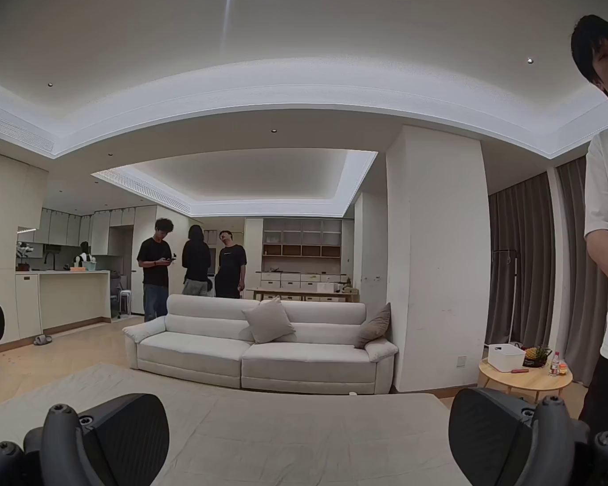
Pixel x=192, y=278 farther than pixel x=386, y=60 by? 6.1 feet.
Roughly how much farther back than pixel x=332, y=436 is pixel x=419, y=262? 3.6 feet.
Please tell me the depth of pixel x=313, y=293 as seen from the camera. 13.5 feet.
